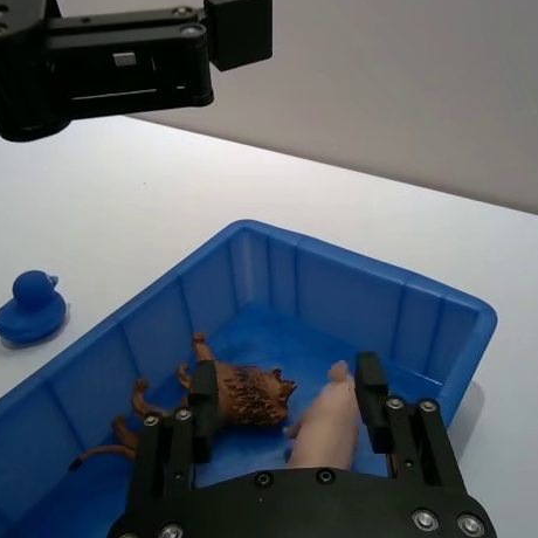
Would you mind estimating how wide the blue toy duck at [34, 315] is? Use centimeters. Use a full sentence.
The width of the blue toy duck at [34, 315] is 4.0 centimeters.
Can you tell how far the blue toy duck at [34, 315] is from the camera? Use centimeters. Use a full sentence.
The range from the camera to the blue toy duck at [34, 315] is 33.8 centimeters.
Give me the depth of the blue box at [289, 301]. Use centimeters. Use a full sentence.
The distance between the lens and the blue box at [289, 301] is 33.7 centimeters.
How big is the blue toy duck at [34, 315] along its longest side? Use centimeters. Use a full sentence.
The maximum extent of the blue toy duck at [34, 315] is roughly 5.8 centimeters.
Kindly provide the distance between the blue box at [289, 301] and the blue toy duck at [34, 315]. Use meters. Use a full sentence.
The Euclidean distance from the blue box at [289, 301] to the blue toy duck at [34, 315] measures 0.188 meters.
